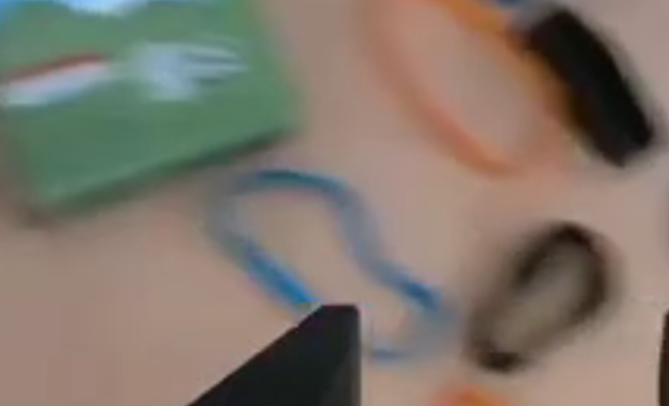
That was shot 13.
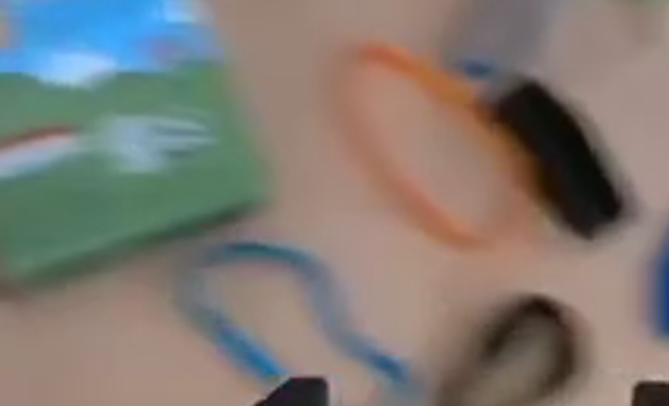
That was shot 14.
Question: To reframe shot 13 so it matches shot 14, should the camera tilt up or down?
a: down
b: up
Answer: b

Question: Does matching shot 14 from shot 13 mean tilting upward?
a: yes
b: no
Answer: a

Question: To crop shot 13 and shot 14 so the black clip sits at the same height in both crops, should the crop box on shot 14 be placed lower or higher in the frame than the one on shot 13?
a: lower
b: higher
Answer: a

